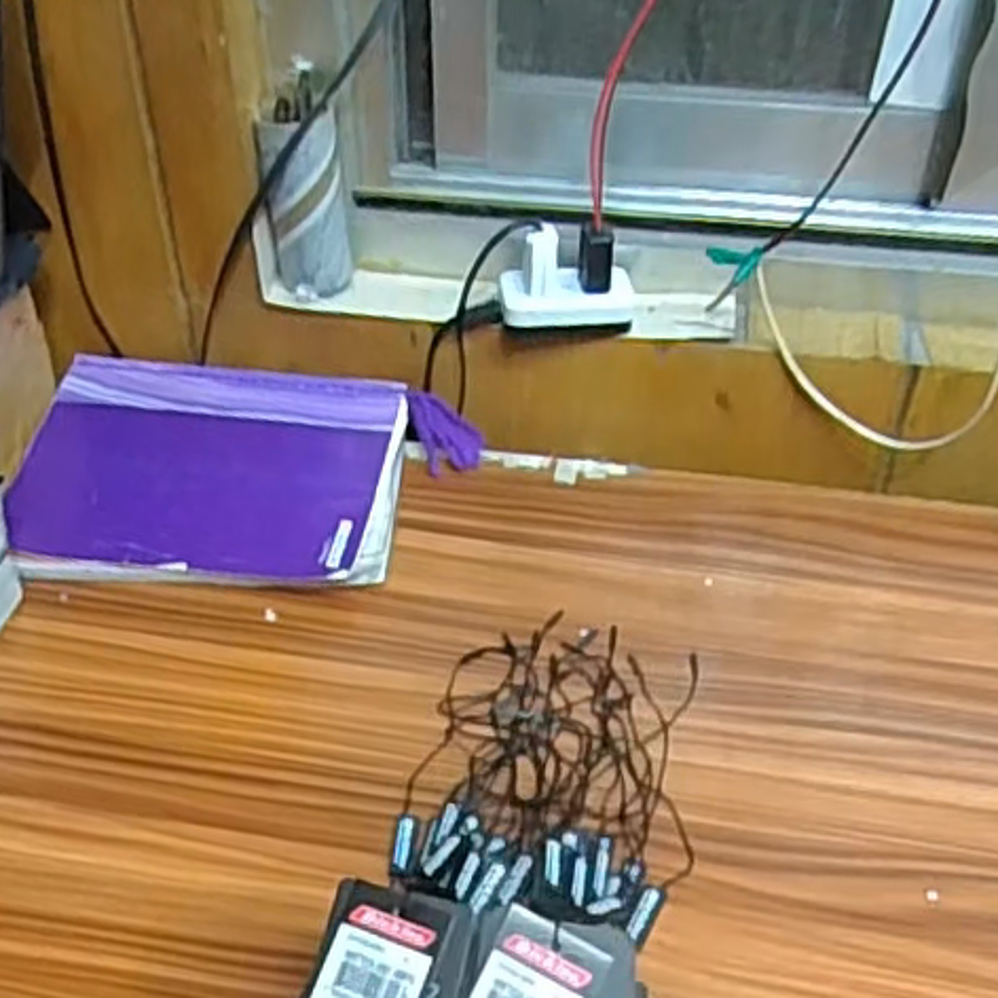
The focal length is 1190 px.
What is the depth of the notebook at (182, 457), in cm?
64.9
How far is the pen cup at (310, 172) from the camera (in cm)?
65.0
